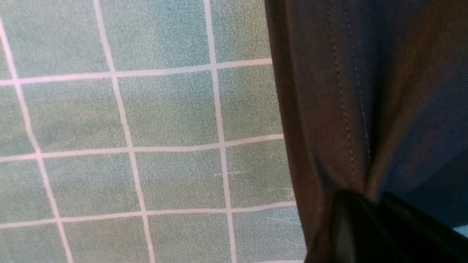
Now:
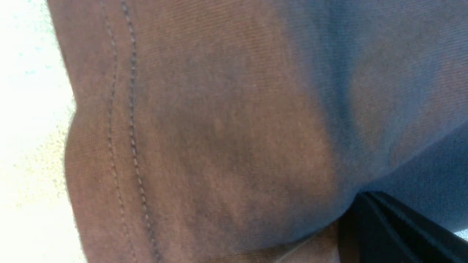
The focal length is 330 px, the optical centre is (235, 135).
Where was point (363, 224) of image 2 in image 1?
on the gripper
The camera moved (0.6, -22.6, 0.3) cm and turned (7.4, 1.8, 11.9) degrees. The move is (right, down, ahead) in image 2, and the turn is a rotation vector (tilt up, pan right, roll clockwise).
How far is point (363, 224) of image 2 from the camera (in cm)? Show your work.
Match in image 1: it moves with the camera, so can't triangulate
Depth by eye ≈ 9.5 cm
